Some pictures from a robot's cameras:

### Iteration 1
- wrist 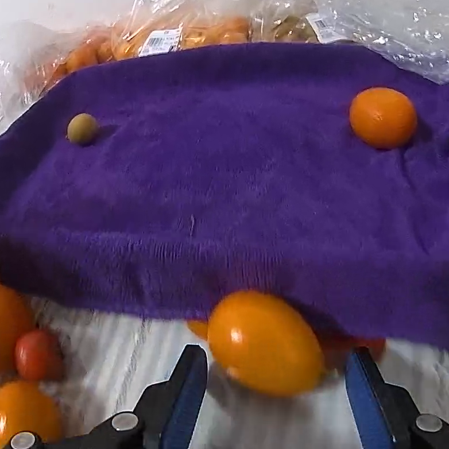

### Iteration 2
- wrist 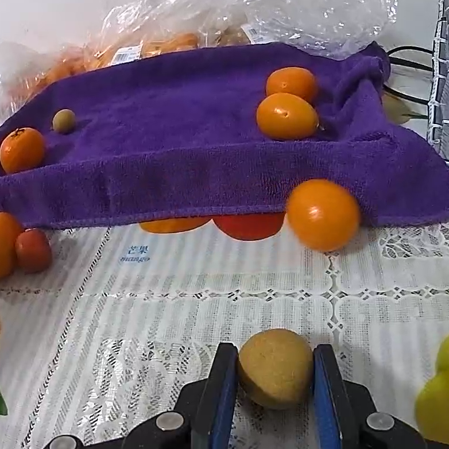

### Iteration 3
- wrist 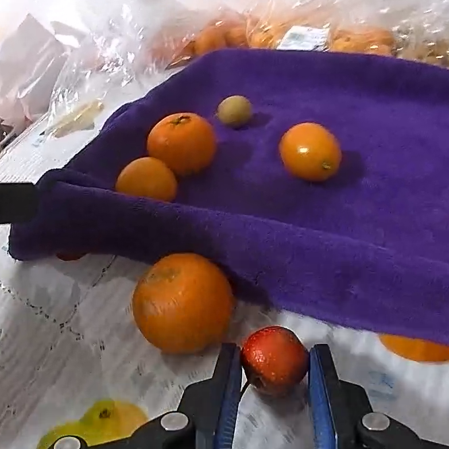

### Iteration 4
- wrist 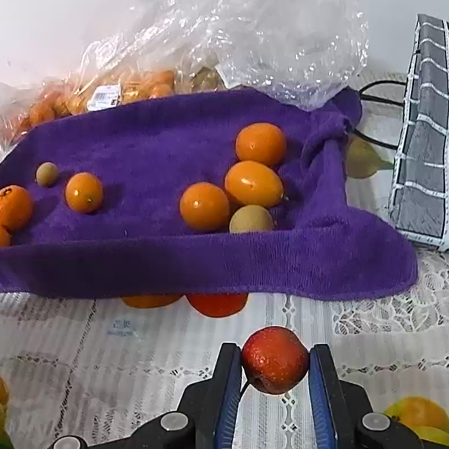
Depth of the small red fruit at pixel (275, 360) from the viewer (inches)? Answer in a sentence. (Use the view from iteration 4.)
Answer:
The camera is separated from the small red fruit at pixel (275, 360) by 4.3 inches.
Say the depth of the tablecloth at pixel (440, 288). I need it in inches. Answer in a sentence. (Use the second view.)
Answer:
The image puts the tablecloth at pixel (440, 288) at a depth of 5.7 inches.
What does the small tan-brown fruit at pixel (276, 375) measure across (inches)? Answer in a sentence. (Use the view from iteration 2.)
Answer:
The small tan-brown fruit at pixel (276, 375) measures 0.9 inches across.
